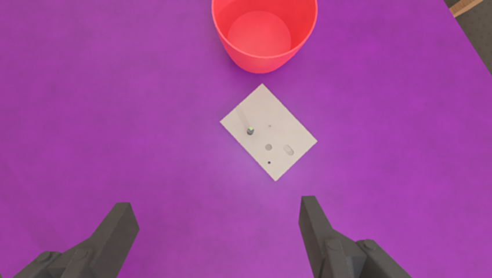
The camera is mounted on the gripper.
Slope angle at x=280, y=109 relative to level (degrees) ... 0
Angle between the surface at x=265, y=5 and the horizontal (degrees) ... 77
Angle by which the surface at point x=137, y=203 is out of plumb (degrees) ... 90
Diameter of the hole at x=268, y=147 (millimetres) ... 14
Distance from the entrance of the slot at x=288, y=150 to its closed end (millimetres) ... 5
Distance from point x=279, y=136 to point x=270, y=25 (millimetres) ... 250
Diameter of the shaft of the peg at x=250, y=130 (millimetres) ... 13
